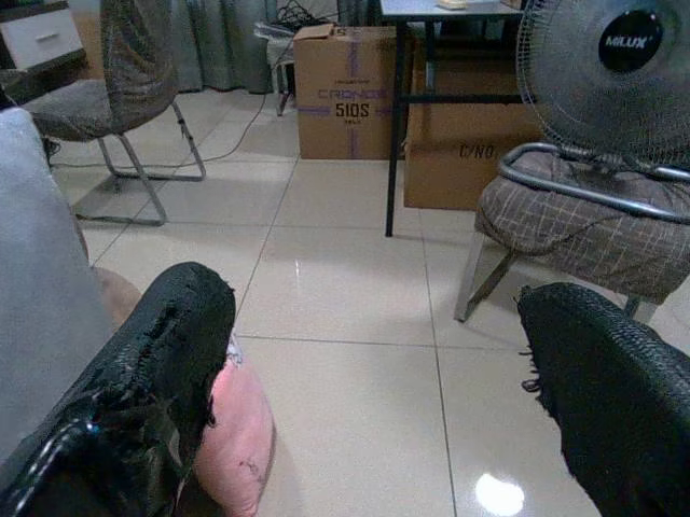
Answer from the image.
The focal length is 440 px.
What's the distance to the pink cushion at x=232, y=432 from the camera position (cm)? The pink cushion at x=232, y=432 sits about 68.8 centimetres away.
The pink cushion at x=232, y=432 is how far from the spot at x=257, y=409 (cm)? approx 10.7 centimetres
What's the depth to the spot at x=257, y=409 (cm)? It's about 79.3 centimetres away.
